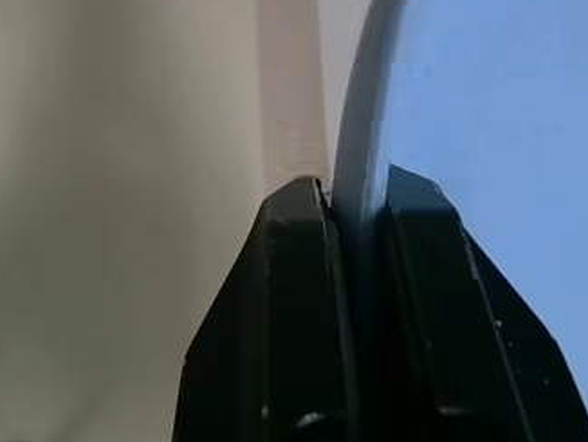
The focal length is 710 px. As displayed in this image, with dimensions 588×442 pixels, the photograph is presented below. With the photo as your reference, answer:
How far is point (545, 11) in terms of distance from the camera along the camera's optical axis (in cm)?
13.4

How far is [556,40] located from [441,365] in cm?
9.5

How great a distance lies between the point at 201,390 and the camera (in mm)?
65

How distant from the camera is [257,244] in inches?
2.94

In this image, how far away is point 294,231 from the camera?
0.075m

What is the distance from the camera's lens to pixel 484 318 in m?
0.068

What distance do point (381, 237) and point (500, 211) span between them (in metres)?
0.059

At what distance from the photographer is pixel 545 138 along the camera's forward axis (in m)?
0.137

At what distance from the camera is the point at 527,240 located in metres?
0.134

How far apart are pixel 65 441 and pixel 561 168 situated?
0.682 ft

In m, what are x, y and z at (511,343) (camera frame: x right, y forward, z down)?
(0.020, 0.068, 0.011)

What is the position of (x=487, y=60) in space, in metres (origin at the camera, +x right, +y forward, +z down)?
(0.034, 0.125, -0.028)

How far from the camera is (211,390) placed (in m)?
0.065

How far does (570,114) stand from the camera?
0.141 meters

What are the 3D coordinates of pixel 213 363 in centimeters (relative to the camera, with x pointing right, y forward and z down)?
(-0.7, 6.7, 1.3)
